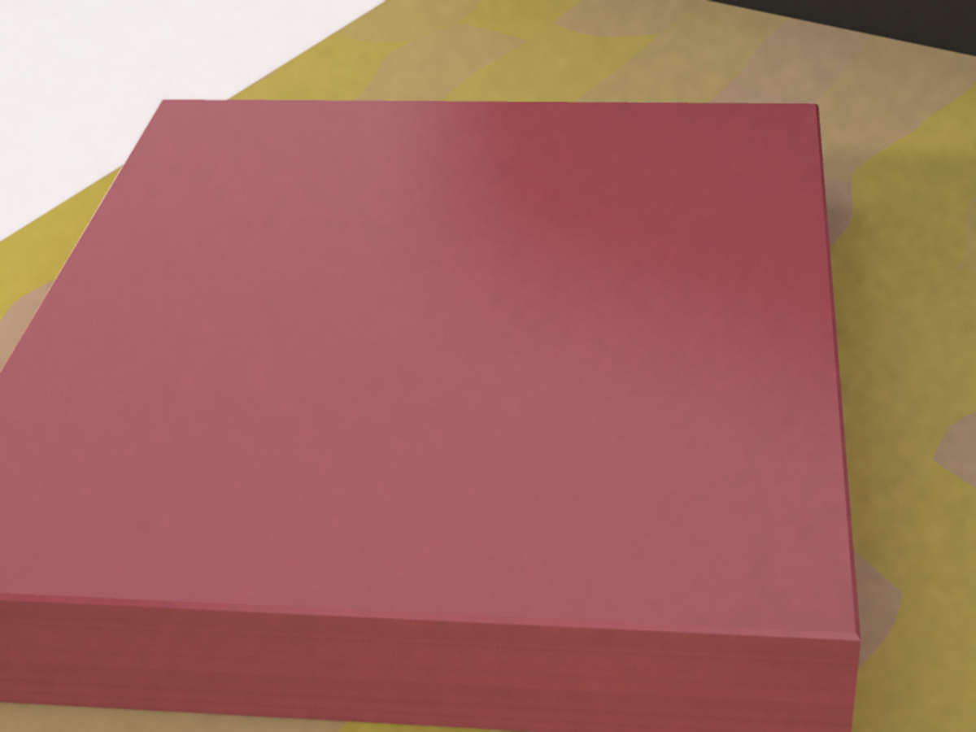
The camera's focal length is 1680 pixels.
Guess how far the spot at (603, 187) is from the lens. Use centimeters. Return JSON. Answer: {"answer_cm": 36.6}
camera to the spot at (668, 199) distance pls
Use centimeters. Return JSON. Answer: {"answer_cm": 36.1}
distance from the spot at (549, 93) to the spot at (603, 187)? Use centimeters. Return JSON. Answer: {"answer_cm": 10.1}
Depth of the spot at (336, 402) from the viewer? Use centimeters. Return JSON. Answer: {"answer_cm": 30.9}
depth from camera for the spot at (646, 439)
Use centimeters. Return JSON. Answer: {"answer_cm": 29.5}
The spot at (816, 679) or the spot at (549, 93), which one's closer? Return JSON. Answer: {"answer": "spot at (816, 679)"}
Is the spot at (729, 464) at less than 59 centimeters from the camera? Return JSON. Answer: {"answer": true}
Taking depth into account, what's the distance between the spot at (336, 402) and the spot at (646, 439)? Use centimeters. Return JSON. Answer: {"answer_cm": 5.8}
